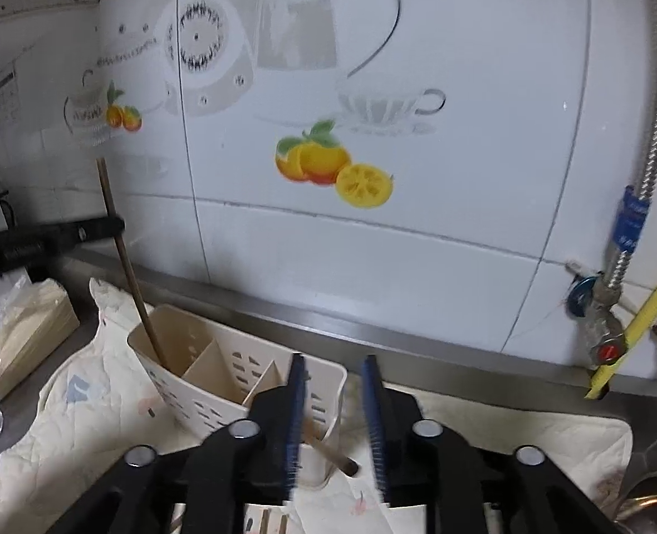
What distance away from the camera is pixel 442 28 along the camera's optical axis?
0.597 ft

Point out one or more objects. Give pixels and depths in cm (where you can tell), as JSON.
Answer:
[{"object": "cream slotted utensil caddy", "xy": [220, 396]}, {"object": "brown utensil", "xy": [331, 455]}, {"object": "quilted cream cloth", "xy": [69, 424], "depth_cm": 31.6}]

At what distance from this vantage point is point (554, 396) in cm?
27.7

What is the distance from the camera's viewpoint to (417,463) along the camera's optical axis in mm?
70

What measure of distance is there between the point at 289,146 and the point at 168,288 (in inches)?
9.33

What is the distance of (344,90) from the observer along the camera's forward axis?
231 millimetres

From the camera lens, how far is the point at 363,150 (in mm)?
252

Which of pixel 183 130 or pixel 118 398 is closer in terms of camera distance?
pixel 183 130

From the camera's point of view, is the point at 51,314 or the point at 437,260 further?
the point at 51,314

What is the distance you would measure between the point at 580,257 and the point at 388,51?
8.70 inches

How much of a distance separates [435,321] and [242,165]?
23.1 centimetres

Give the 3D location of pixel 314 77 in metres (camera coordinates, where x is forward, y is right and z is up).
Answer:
(0.231, -0.010, 0.143)

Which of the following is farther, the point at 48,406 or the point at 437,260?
the point at 48,406

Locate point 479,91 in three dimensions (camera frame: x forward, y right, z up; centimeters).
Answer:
(19.8, 10.4, 12.2)

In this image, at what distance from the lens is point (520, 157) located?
21.1 cm

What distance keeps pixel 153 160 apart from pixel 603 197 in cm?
42.3

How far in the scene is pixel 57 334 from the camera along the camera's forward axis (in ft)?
1.43

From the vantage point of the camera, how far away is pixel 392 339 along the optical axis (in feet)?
1.07
